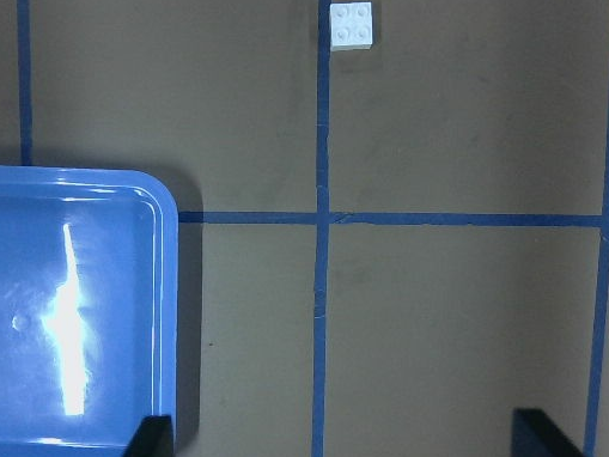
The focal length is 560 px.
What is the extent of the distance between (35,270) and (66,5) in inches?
8.61

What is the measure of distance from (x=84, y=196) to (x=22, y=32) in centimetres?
14.1

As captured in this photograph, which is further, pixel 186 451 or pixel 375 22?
pixel 186 451

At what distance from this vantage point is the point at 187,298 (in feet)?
1.537

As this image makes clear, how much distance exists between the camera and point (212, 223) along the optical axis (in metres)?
0.461

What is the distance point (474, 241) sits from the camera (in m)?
0.465

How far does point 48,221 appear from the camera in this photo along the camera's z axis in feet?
1.508

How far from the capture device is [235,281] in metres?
0.467

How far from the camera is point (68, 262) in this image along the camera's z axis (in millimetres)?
464

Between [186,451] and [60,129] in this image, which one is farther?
[186,451]

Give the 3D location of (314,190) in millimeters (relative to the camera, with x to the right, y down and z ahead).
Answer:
(8, -31, 459)

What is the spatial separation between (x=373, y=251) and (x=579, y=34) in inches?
9.46

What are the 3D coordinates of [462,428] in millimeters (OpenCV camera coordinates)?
(136, 173, 484)

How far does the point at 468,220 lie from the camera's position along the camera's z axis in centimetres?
46.3

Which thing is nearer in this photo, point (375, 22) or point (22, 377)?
point (375, 22)

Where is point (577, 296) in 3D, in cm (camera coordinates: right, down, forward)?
(22.9, 5.7, 47.1)

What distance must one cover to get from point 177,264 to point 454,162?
0.781 ft

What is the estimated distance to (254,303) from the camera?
0.469m

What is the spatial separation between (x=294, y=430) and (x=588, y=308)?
0.886 ft

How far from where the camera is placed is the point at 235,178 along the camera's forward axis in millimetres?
457

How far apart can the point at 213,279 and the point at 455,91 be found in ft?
0.825
